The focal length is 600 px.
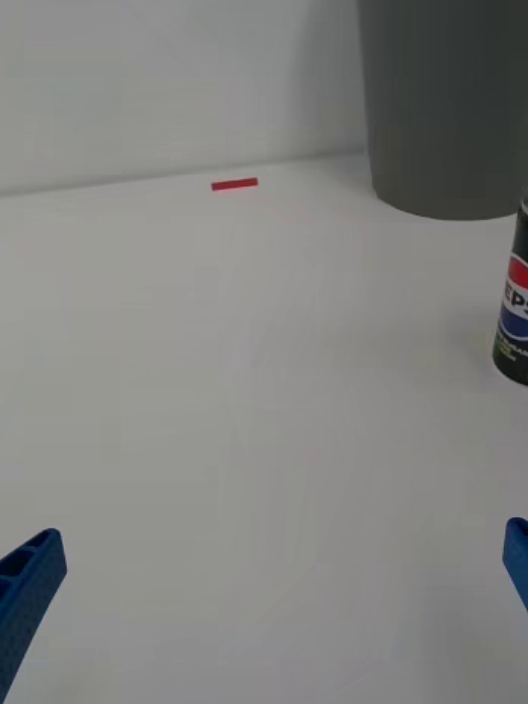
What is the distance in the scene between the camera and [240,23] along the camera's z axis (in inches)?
21.75

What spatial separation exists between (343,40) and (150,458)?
45.1 centimetres

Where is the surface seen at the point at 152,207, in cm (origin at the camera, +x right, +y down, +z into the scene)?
(-10.6, -13.7, 57.7)

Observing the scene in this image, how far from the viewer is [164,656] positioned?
0.23 meters

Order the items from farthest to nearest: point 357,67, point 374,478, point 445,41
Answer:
1. point 357,67
2. point 445,41
3. point 374,478

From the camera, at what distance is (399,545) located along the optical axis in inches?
10.11

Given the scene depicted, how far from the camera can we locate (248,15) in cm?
54.9

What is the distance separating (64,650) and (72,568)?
0.04 metres

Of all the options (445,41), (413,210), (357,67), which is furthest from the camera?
(357,67)

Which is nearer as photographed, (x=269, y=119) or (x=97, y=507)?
(x=97, y=507)

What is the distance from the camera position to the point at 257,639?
22.8 cm

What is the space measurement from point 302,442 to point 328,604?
0.10 metres

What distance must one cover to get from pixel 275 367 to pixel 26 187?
40.7cm

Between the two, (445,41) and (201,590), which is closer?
(201,590)

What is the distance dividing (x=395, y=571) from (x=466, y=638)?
3.8 centimetres

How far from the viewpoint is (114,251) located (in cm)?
51.3

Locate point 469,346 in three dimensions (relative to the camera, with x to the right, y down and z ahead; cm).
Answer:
(12.9, -0.3, 36.9)

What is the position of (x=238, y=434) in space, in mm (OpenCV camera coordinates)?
(-13, 45, 326)

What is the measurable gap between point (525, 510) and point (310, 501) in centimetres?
9.9

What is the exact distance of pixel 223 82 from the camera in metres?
0.58

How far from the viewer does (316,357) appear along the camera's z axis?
1.231 feet

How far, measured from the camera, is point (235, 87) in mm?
587

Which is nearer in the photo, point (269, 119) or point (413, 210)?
point (413, 210)
